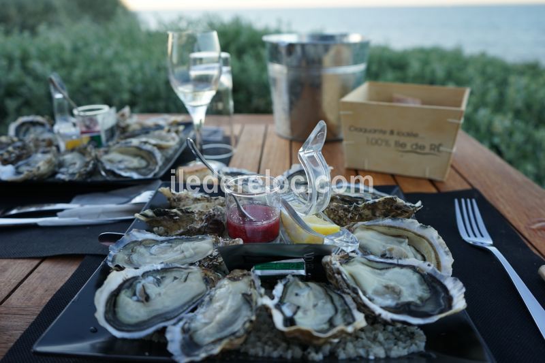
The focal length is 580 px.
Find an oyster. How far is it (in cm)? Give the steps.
Location: (396, 288)
Endpoints: (323, 266), (465, 306)
Apparent span = sqrt((465 - 323)^2 + (306 - 266)^2) = 148 px
Real span ≈ 11.5 cm
Distance from the camera = focal length * real span / apparent span = 580 * 11.5 / 148 = 45.1 cm
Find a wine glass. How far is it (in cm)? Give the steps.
Location: (195, 71)
Endpoints: (192, 32), (200, 148)
Apparent span = sqrt((200 - 192)^2 + (148 - 32)^2) = 116 px
Real span ≈ 14.2 cm
Distance from the camera = focal length * real span / apparent span = 580 * 14.2 / 116 = 71.0 cm
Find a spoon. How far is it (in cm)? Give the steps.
Location: (216, 176)
Endpoints: (187, 137), (253, 221)
Apparent span = sqrt((253 - 187)^2 + (221 - 137)^2) = 107 px
Real span ≈ 10.4 cm
Distance from the camera = focal length * real span / apparent span = 580 * 10.4 / 107 = 56.4 cm
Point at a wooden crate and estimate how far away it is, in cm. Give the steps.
Location: (402, 128)
Endpoints: (343, 131), (460, 125)
Apparent span = sqrt((460 - 343)^2 + (131 - 125)^2) = 117 px
Real span ≈ 15.2 cm
Distance from the camera = focal length * real span / apparent span = 580 * 15.2 / 117 = 75.4 cm
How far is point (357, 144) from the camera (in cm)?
76.1
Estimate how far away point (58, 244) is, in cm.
56.0
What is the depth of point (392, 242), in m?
0.506
